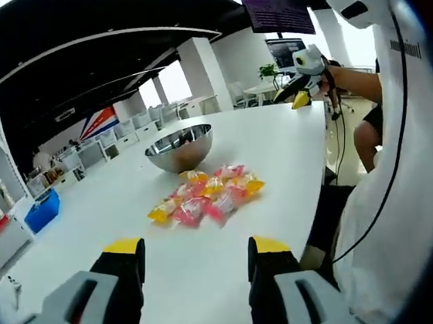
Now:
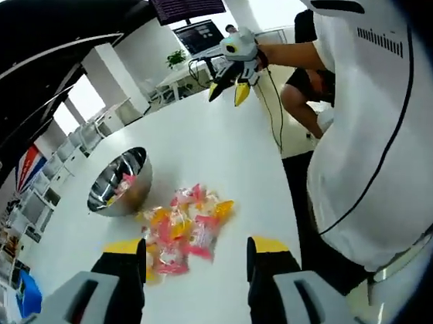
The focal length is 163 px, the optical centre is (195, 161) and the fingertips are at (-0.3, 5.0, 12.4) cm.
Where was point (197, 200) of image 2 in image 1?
[236, 176]
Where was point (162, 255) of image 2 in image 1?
[185, 204]
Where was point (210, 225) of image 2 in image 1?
[235, 194]
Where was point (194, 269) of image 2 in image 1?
[204, 227]
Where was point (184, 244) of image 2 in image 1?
[207, 204]
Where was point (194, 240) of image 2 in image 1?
[216, 201]
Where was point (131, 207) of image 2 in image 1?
[181, 166]
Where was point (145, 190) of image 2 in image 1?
[199, 158]
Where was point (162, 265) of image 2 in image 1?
[180, 212]
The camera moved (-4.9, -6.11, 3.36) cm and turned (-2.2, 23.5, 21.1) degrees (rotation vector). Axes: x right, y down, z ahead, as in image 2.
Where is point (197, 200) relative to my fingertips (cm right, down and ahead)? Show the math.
Match in image 1: (236, 176)
Lens distortion: small
With the camera's turn undone = (236, 176) rotated by (2.2, -23.5, -21.1) degrees = (171, 166)
Parallax in y = 166 - 200 = -34 px
Pixels from centre = 166 - 161 = 5 px
Depth = (focal length × move down - pixels from centre × move ahead) / parallax = (163 × (-6.11) - 5 × 3.36) / (-34) = (-995.93 - 16.8) / (-34) = -1012.73 / (-34) = 29.8 cm
Right of the camera ≈ 0.4 cm
Down from the camera ≈ 7.3 cm
From the fingertips = (right, down, depth) - fingertips = (0.4, 7.3, 29.8) - (-0.3, 5.0, 12.4) = (0.7, 2.3, 17.4) cm
Would the fingertips close on that exact spot? no
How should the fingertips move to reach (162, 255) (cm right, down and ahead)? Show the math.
Match in image 1: (185, 204)
Lens distortion: too large to triangulate
Depth ≈ 22.2 cm
Right of the camera ≈ -5.1 cm
Down from the camera ≈ 14.8 cm
From the fingertips = (right, down, depth) - fingertips = (-5.1, 14.8, 22.2) - (-0.3, 5.0, 12.4) = (-4.8, 9.8, 9.8) cm
Would the fingertips close on that exact spot? no
